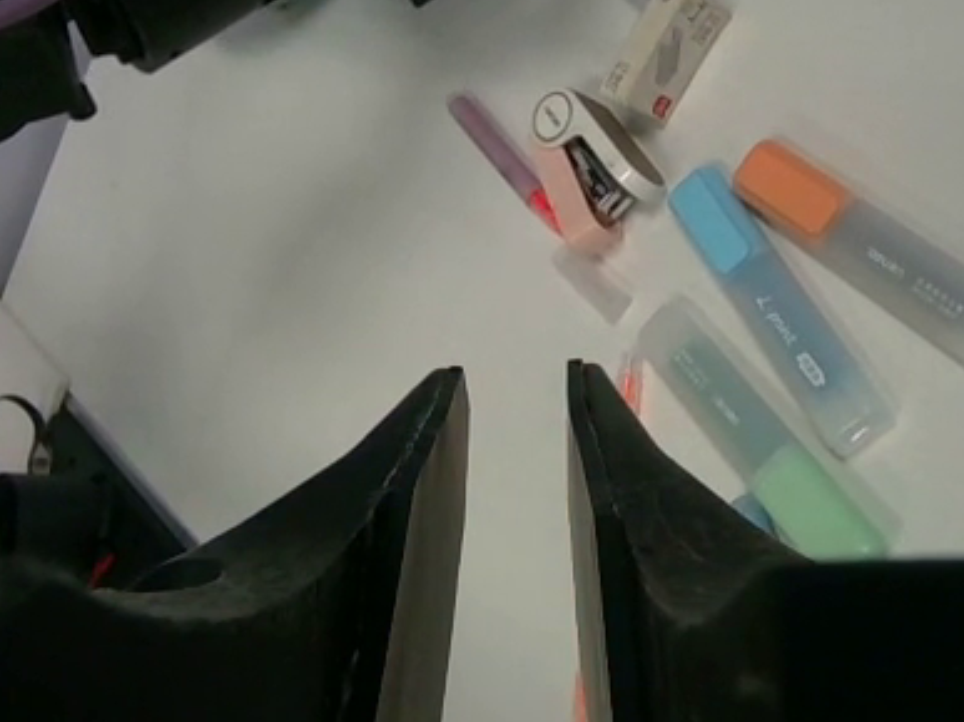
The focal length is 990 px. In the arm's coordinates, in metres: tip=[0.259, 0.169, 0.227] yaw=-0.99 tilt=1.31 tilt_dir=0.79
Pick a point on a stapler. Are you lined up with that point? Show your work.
Stapler: pixel (594, 158)
Going straight down, the gripper lands at: (953, 500)
Gap right in the picture ≈ -0.111 m
Gap up in the picture ≈ 0.140 m
Picture right, in the arm's axes = (cos(yaw), sin(yaw)) = (cos(-0.99), sin(-0.99)) = (0.549, -0.836)
Picture up, in the arm's axes = (-sin(yaw), cos(yaw)) = (0.836, 0.549)
Move = gap right × picture right + gap up × picture up = -0.111 × (0.549, -0.836) + 0.140 × (0.836, 0.549) = (0.056, 0.170) m
Target = tip + move = (0.259, 0.169) + (0.056, 0.170) = (0.315, 0.339) m
Length of the move = √(0.056² + 0.170²) = 0.179 m
Lined up (within 0.02 m)? 0.179 ≥ 0.02, so no
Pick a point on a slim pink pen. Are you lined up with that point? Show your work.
Slim pink pen: pixel (499, 158)
Going straight down, the gripper lands at: (953, 500)
Gap right in the picture ≈ -0.170 m
Gap up in the picture ≈ 0.163 m
Picture right, in the arm's axes = (cos(yaw), sin(yaw)) = (cos(-0.99), sin(-0.99)) = (0.549, -0.836)
Picture up, in the arm's axes = (-sin(yaw), cos(yaw)) = (0.836, 0.549)
Move = gap right × picture right + gap up × picture up = -0.170 × (0.549, -0.836) + 0.163 × (0.836, 0.549) = (0.043, 0.232) m
Target = tip + move = (0.259, 0.169) + (0.043, 0.232) = (0.302, 0.401) m
Length of the move = √(0.043² + 0.232²) = 0.236 m
Lined up (within 0.02 m)? 0.236 ≥ 0.02, so no
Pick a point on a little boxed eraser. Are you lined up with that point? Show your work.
Little boxed eraser: pixel (663, 53)
Going straight down, the gripper lands at: (953, 500)
Gap right in the picture ≈ -0.072 m
Gap up in the picture ≈ 0.169 m
Picture right, in the arm's axes = (cos(yaw), sin(yaw)) = (cos(-0.99), sin(-0.99)) = (0.549, -0.836)
Picture up, in the arm's axes = (-sin(yaw), cos(yaw)) = (0.836, 0.549)
Move = gap right × picture right + gap up × picture up = -0.072 × (0.549, -0.836) + 0.169 × (0.836, 0.549) = (0.102, 0.153) m
Target = tip + move = (0.259, 0.169) + (0.102, 0.153) = (0.361, 0.322) m
Length of the move = √(0.102² + 0.153²) = 0.184 m
Lined up (within 0.02 m)? 0.184 ≥ 0.02, so no
